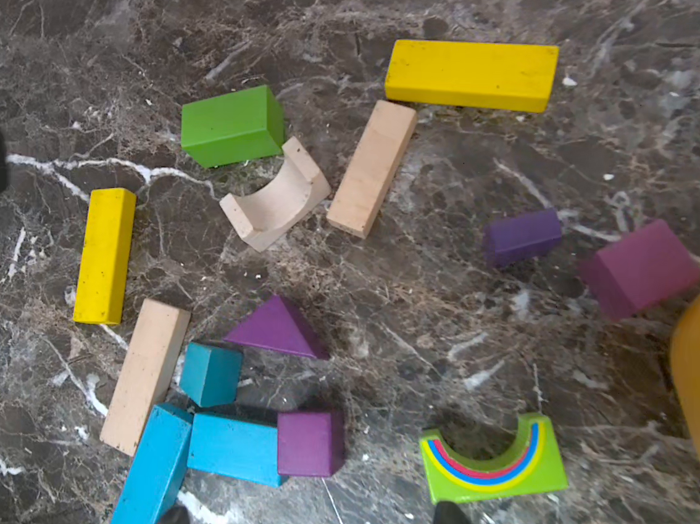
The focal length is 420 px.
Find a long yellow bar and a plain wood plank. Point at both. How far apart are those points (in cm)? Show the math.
Long yellow bar: at (472, 76), depth ≈ 23.5 cm
Plain wood plank: at (144, 377), depth ≈ 26.3 cm
Gap in the image plane ≈ 25.6 cm
Depth gap = 26.3 - 23.5 = 2.8 cm
Straight-line distance = sqrt(gap in the image plane^2 + depth gap^2) = sqrt(25.6^2 + 2.8^2) = 25.8 cm
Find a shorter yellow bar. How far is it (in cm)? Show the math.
Location: (104, 255)
Opposite edges: (96, 323), (114, 188)
Apparent size = sqrt((114 - 96)^2 + (323 - 188)^2) = 136 px
Real size ≈ 9.1 cm
Depth = focal length * real size / apparent size = 420 * 9.1 / 136 = 28.1 cm
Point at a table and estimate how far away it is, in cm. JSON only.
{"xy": [682, 19], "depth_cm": 22.3}
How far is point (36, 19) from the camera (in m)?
0.379
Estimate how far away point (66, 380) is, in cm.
29.8
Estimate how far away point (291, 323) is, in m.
0.224
